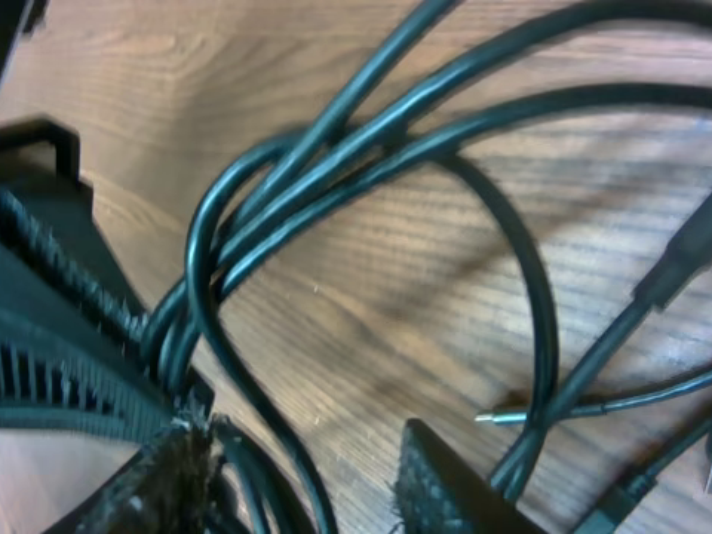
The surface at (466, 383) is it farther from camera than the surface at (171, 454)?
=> yes
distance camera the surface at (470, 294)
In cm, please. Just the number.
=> 19.8
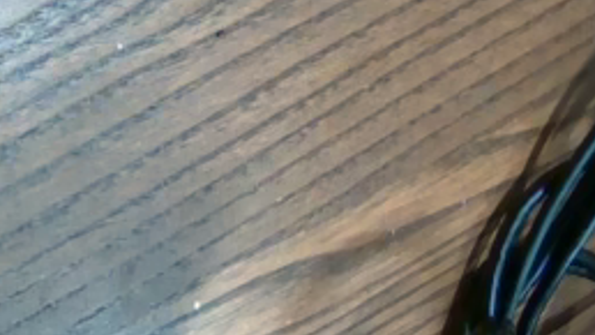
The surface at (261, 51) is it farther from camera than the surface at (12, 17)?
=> yes
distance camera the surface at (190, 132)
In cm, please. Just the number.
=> 14.9
